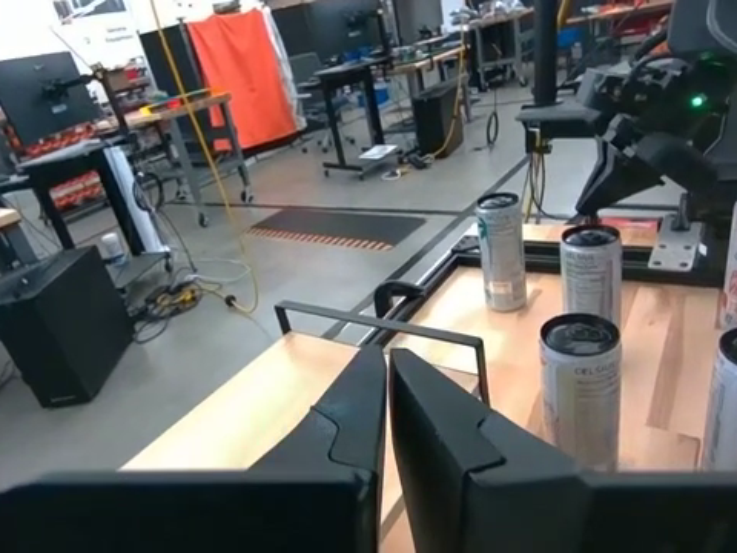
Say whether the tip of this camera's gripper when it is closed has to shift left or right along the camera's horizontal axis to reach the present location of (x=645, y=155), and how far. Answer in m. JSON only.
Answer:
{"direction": "right", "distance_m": 0.224}

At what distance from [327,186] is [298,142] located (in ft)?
6.01

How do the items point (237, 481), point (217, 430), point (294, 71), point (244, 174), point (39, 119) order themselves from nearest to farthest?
point (237, 481) → point (217, 430) → point (39, 119) → point (244, 174) → point (294, 71)

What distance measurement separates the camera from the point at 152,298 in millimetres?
3009

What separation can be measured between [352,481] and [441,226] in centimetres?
317.7

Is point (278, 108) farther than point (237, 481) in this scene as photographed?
Yes

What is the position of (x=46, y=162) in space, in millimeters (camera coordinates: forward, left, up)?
(2754, 1857, 661)

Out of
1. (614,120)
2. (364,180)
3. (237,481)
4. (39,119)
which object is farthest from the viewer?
(364,180)

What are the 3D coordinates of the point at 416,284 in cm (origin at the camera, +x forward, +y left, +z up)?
(75.4, -7.1, -1.3)

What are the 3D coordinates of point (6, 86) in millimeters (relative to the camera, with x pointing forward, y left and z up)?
(2475, 1887, 990)

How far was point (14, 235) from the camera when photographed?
2440 millimetres

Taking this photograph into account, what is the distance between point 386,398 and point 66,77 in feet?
11.47

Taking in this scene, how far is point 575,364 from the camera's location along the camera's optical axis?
0.36m

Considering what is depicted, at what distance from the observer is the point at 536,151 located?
1224 millimetres

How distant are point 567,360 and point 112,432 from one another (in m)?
2.09

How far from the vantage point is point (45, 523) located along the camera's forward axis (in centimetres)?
3.4

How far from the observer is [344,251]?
10.233 ft

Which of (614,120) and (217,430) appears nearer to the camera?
(217,430)

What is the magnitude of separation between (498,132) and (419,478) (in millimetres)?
5097

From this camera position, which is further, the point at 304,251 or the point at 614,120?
the point at 304,251

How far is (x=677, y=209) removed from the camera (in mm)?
816

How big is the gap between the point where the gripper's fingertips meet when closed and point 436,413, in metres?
0.04

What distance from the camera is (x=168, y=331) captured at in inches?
105.55

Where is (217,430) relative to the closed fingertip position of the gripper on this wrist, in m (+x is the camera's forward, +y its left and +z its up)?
(0.256, 0.118, -0.096)

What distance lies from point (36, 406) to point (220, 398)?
2401mm

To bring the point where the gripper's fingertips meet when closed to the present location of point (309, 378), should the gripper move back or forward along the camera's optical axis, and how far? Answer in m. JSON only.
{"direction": "forward", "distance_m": 0.292}

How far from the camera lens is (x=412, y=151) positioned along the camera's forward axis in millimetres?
4572
